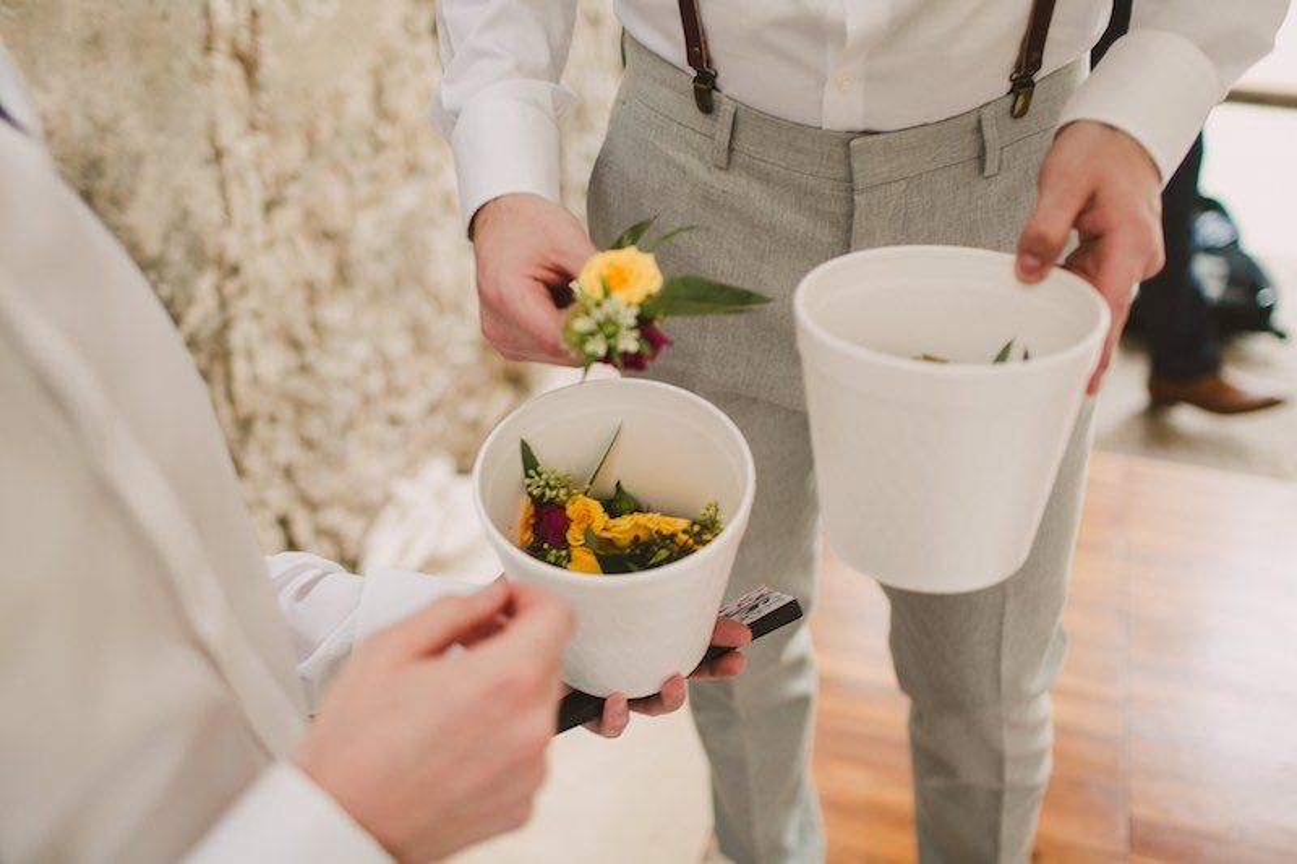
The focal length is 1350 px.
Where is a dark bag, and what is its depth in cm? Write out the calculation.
Position in the image: (1231, 274)
Opposite edges: (1198, 196), (1257, 331)
Size in the image = √((1257 - 1198)² + (331 - 196)²) = 147 px
Real size ≈ 22.3 cm
Distance from the camera = focal length · real size / size in the image = 1350 · 22.3 / 147 = 204.8 cm
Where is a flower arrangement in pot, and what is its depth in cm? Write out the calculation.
Position in the image: (616, 522)
Opposite edges: (584, 383), (659, 688)
Size in the image = √((659 - 584)² + (688 - 383)²) = 314 px
Real size ≈ 16.6 cm
Distance from the camera = focal length · real size / size in the image = 1350 · 16.6 / 314 = 71.4 cm
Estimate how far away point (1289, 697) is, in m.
1.421
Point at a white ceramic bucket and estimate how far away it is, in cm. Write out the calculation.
Position in the image: (941, 422)
Opposite edges: (921, 590), (954, 247)
Size in the image = √((954 - 921)² + (590 - 247)²) = 345 px
Real size ≈ 17.2 cm
Distance from the camera = focal length · real size / size in the image = 1350 · 17.2 / 345 = 67.3 cm
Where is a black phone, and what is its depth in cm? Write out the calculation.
Position in the image: (741, 611)
Opposite edges: (560, 722), (793, 598)
Size in the image = √((793 - 560)² + (722 - 598)²) = 264 px
Real size ≈ 15.3 cm
Distance from the camera = focal length · real size / size in the image = 1350 · 15.3 / 264 = 78.2 cm
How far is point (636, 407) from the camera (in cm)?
72.9
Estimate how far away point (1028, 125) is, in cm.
85.0
